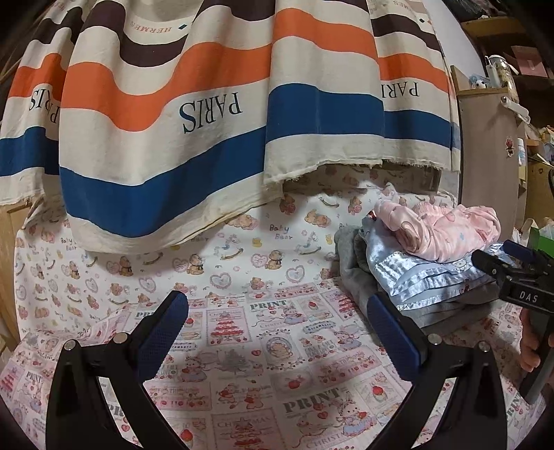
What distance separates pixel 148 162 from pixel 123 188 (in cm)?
4.3

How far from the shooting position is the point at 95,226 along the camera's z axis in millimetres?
194

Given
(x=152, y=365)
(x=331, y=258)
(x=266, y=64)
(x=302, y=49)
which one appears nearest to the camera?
(x=152, y=365)

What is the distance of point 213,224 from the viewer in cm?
28.9

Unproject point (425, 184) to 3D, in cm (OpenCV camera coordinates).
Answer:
(39.0, -12.2, 44.5)

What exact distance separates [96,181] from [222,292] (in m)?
0.260

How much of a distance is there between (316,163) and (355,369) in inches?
9.46

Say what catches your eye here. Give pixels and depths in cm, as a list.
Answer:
- striped curtain (208, 121): 22.6 cm
- printed bed sheet (242, 346): 21.4 cm

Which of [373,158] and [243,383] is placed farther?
[373,158]

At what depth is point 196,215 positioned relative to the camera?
26.9cm

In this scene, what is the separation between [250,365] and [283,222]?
0.695 ft

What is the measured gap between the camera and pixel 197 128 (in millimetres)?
208

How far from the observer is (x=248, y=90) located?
26.2 centimetres

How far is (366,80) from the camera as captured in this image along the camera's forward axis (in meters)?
0.240

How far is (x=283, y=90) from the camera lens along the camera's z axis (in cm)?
20.1

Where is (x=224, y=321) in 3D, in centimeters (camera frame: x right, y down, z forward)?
(-6.8, 11.9, 25.6)

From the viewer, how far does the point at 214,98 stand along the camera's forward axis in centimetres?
22.3

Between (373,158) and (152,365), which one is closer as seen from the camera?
(152,365)
